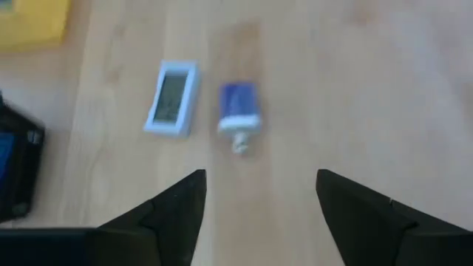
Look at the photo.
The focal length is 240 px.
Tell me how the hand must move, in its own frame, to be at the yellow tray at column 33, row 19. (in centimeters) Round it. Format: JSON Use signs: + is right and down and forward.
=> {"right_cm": -21, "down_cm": -8, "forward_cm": 16}
